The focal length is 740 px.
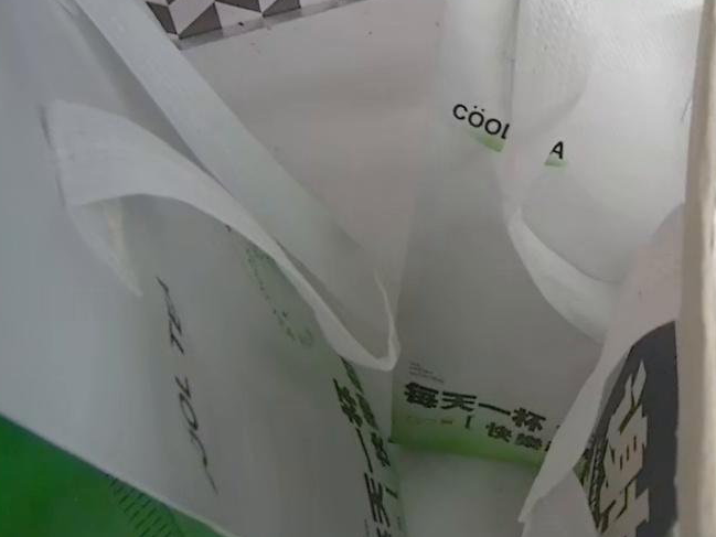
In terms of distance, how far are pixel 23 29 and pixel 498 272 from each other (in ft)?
0.460

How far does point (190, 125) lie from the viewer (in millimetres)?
234

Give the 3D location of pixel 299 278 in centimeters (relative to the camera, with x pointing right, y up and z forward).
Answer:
(-1.1, -0.3, 19.5)

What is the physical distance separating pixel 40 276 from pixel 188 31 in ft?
1.292

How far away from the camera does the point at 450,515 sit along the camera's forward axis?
1.158 ft

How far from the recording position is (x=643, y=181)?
0.214 metres

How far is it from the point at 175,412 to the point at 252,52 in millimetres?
348

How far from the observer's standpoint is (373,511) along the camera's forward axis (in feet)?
0.985

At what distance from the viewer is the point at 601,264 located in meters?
0.231

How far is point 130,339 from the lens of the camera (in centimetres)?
17.9

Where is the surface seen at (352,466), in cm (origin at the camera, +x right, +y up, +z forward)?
(0.2, -6.8, 29.4)

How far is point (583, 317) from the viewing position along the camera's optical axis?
0.231 m

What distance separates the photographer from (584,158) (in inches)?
8.45

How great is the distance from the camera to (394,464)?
36.7 centimetres

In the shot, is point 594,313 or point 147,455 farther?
point 594,313

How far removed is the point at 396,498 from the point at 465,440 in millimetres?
36

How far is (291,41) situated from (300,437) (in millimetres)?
308

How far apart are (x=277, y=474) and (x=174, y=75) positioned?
0.107m

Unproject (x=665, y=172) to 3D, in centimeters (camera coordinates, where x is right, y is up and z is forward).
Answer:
(9.1, 2.6, 21.0)
